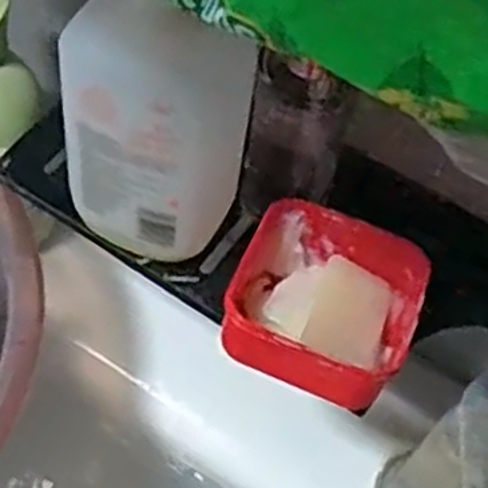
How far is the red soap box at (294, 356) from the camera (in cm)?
42.7
